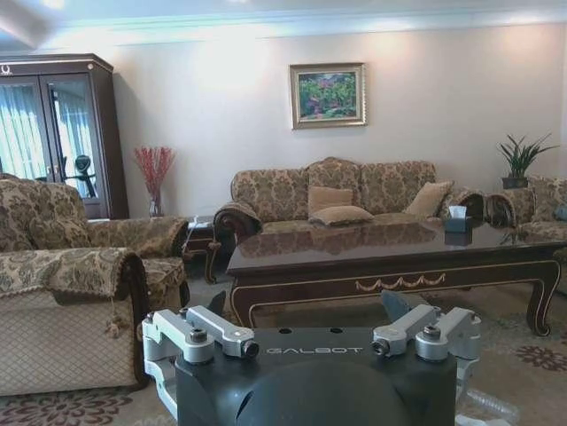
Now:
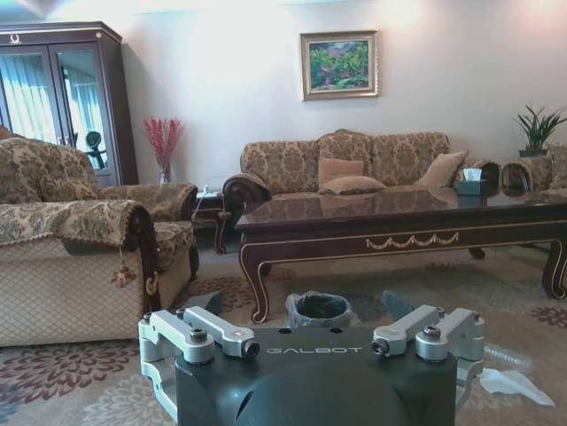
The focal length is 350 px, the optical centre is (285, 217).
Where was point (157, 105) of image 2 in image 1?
[148, 133]
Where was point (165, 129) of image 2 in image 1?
[155, 157]
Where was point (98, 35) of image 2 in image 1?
[90, 66]
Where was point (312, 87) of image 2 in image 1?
[301, 116]
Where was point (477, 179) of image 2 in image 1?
[463, 217]
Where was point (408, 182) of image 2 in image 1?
[396, 210]
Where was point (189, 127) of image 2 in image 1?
[179, 155]
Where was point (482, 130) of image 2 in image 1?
[466, 158]
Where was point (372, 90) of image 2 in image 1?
[360, 119]
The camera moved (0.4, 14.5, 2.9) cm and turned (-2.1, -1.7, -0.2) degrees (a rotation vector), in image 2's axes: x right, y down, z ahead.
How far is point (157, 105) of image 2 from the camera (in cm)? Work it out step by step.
Same point in image 1: (148, 133)
Lens distortion: small
With the camera's turn undone = (148, 133) rotated by (2.1, 1.7, 0.2) degrees = (159, 120)
Shift in y = 120 - 105 = 15 px
Pixels from centre = 120 - 217 = -97 px
Depth = (focal length * move down - pixels from centre * move ahead) / shift = (350 * 14.5 - (-97) * 2.9) / 15 = (5075 - (-281.3)) / 15 = 5356.3 / 15 = 357.1 cm
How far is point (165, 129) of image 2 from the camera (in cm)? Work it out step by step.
Same point in image 1: (155, 157)
Lens distortion: small
With the camera's turn undone = (155, 157) rotated by (2.1, 1.7, 0.2) degrees = (166, 144)
Shift in y = 144 - 129 = 15 px
Pixels from centre = 144 - 217 = -73 px
Depth = (focal length * move down - pixels from centre * move ahead) / shift = (350 * 14.5 - (-73) * 2.9) / 15 = (5075 - (-211.7)) / 15 = 5286.7 / 15 = 352.4 cm
